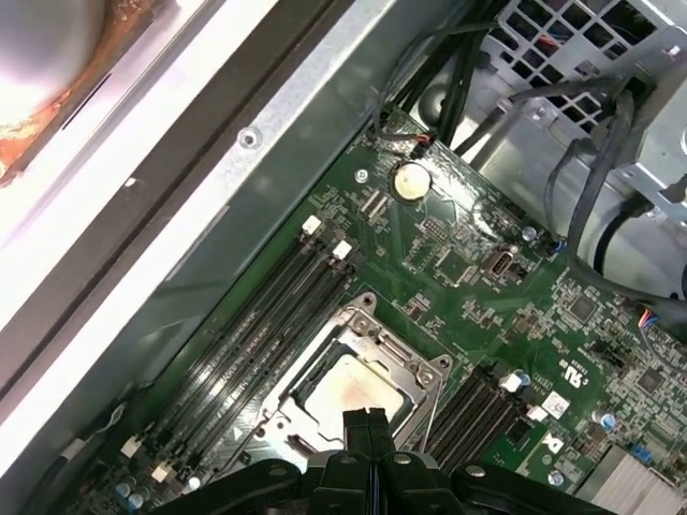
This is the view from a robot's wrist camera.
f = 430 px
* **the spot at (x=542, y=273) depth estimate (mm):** 243
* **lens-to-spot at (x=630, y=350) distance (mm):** 243
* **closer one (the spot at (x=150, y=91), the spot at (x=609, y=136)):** spot at (x=609, y=136)
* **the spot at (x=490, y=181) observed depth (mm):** 255
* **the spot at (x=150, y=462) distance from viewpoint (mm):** 218
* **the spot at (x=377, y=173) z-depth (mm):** 239
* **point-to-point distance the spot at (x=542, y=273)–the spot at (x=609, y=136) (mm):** 90
